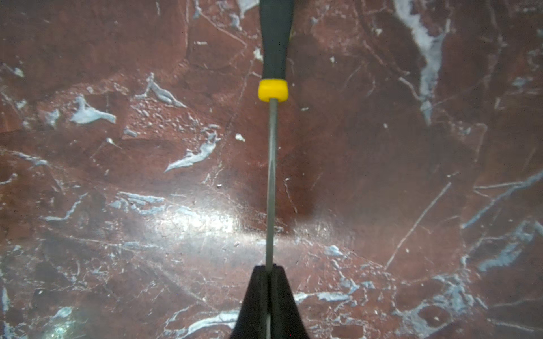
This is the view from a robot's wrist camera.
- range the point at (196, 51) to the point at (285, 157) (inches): 2.7
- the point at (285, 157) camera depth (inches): 4.2
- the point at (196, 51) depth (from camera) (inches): 3.8
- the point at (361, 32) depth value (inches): 3.6
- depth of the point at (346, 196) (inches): 4.4
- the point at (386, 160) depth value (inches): 4.1
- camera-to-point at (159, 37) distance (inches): 3.8
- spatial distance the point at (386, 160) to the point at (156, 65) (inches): 5.2
